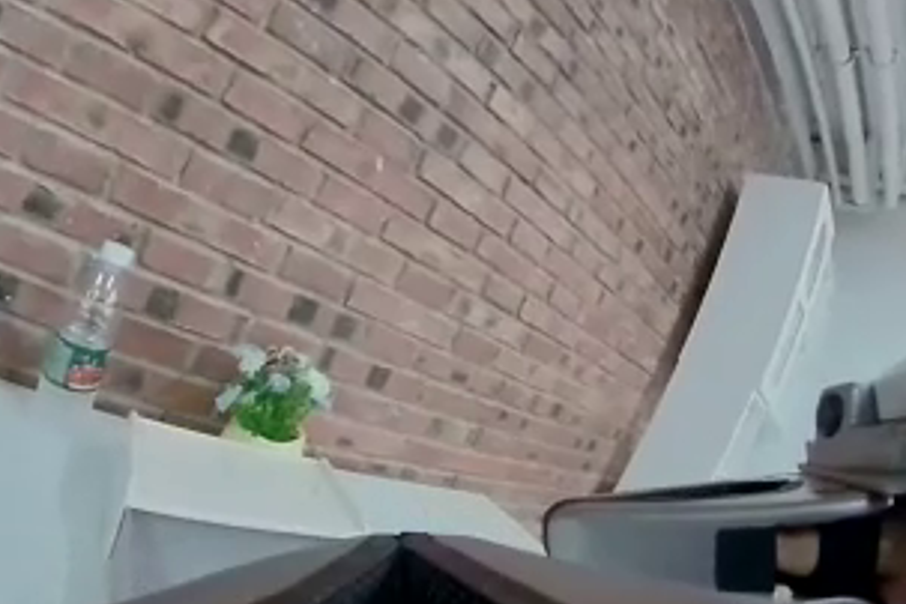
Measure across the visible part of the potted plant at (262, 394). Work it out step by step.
True size ≈ 10.6 cm
Endpoints: (232, 383), (310, 412)
Size in pixels = √((310 - 232)² + (412 - 383)²) = 83 px
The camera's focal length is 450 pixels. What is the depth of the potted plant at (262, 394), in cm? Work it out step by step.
Depth = focal length × true size / size in pixels = 450 × 10.6 / 83 = 57.5 cm
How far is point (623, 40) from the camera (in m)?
0.88
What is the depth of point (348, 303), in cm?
70.8
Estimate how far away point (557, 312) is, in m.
0.97
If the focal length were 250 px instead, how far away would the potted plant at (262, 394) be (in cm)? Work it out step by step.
Depth = focal length × true size / size in pixels = 250 × 10.6 / 83 = 31.9 cm
